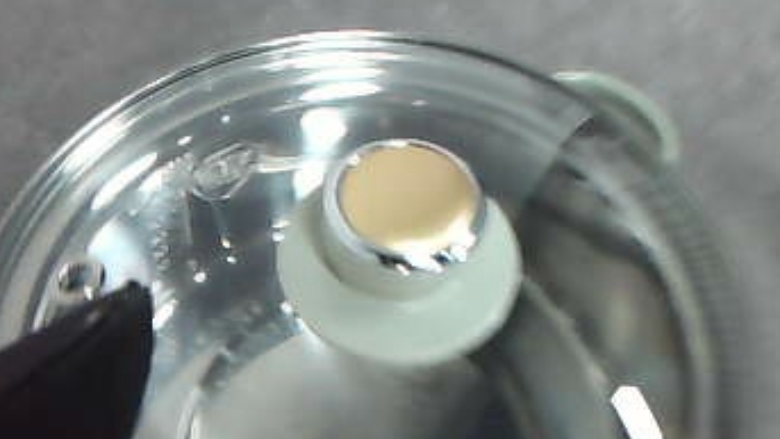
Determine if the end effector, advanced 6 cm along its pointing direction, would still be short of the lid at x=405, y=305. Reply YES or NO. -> YES.
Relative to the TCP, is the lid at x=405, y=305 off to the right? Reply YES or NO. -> NO.
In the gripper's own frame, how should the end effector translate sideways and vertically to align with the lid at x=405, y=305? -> Left by 2.7 cm, then down by 8.5 cm.
